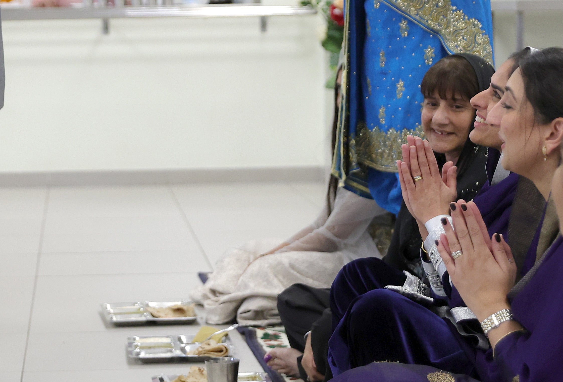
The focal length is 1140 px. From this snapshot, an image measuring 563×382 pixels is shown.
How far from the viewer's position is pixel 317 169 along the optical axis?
19.5 feet

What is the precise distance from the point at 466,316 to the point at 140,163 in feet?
13.3

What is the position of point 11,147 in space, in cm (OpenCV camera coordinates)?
(-138, -22, 576)

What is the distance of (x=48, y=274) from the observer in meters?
3.81

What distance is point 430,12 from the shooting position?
2963mm

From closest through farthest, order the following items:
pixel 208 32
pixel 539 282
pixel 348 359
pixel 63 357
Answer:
pixel 539 282 < pixel 348 359 < pixel 63 357 < pixel 208 32

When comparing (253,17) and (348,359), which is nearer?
(348,359)

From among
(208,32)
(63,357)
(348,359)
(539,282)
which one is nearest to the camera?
(539,282)

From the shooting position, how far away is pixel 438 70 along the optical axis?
2.41m

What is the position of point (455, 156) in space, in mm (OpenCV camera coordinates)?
(353, -73, 2397)

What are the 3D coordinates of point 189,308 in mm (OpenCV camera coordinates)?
(-264, 334, 3269)

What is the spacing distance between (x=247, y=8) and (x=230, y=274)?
255 cm

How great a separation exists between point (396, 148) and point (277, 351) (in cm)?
65

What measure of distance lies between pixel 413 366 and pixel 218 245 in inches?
95.4

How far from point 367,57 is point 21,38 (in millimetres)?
2969

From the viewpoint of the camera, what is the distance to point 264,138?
5931 millimetres

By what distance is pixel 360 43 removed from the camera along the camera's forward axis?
321cm

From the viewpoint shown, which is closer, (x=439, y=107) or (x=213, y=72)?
(x=439, y=107)

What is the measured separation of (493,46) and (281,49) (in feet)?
7.73

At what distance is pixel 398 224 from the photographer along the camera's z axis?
2.50 meters

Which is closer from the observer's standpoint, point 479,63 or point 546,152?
point 546,152

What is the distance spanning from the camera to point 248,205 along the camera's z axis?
5.23m

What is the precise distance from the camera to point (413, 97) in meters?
2.97
